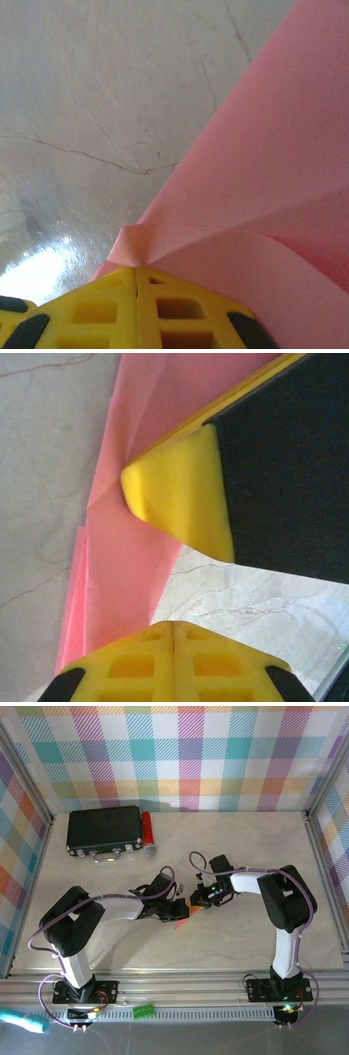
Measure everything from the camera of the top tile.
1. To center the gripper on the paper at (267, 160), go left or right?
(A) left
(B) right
B
